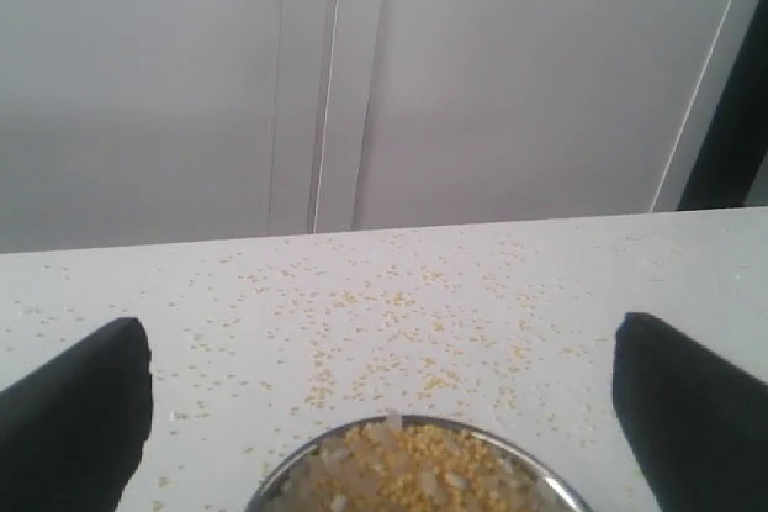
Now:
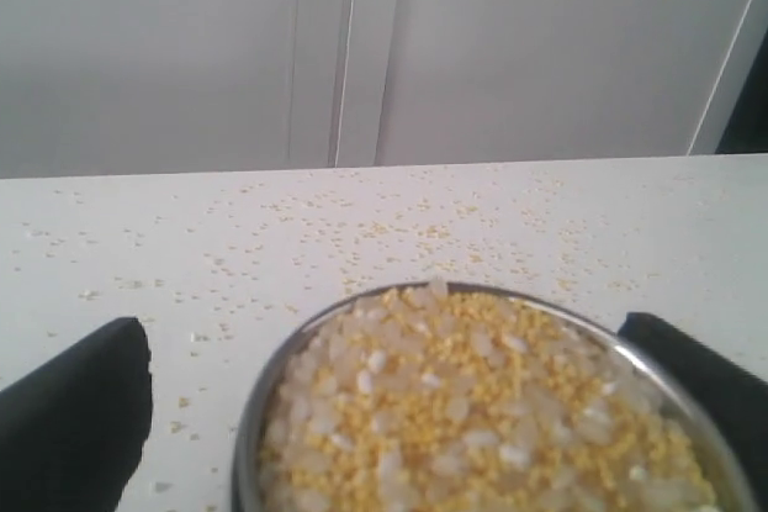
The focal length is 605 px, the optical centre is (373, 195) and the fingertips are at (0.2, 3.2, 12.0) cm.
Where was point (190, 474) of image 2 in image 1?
out of view
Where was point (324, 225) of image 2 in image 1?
[298, 295]
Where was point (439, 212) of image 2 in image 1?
[406, 279]
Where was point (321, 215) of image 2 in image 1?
[295, 284]
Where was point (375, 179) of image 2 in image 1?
[347, 245]
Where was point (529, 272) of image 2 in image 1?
[487, 339]
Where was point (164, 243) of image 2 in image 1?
[147, 318]
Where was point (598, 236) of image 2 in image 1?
[553, 301]
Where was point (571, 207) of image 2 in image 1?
[530, 271]
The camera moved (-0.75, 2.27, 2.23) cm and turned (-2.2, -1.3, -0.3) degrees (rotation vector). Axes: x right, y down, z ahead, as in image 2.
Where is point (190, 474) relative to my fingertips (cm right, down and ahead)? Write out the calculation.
Same point in image 1: out of view, so can't triangulate
Depth: about 15.4 cm
Right of the camera = (x - centre x) * depth / focal length = (190 - 373) * 15.4 / 605 = -4.7 cm
Down from the camera = (y - centre y) * depth / focal length = (474 - 195) * 15.4 / 605 = 7.1 cm
From the fingertips = (right, down, depth) - fingertips = (-4.7, 7.1, 15.4) - (0.2, 3.2, 12.0) = (-4.9, 3.9, 3.4) cm
Would closing now pinch that exact spot? no
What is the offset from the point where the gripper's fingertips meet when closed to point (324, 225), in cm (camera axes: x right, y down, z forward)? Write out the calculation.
Same point in image 1: (298, 295)
Lens distortion: small
Corrected for the turn = (298, 295) rotated by (2.2, 1.3, 0.3) degrees = (312, 271)
Disparity in y = 271 - 225 = 46 px
Pixels from centre = 271 - 195 = 76 px
Depth = (focal length * move down - pixels from centre * move ahead) / disparity = (605 * 2.27 - 76 * 2.23) / 46 = (1373.35 - 169.48) / 46 = 1203.87 / 46 = 26.2 cm
Right of the camera = (x - centre x) * depth / focal length = (324 - 373) * 26.2 / 605 = -2.1 cm
Down from the camera = (y - centre y) * depth / focal length = (225 - 195) * 26.2 / 605 = 1.3 cm
From the fingertips = (right, down, depth) - fingertips = (-2.1, 1.3, 26.2) - (0.2, 3.2, 12.0) = (-2.3, -1.9, 14.2) cm
Would closing now pinch that exact spot? no
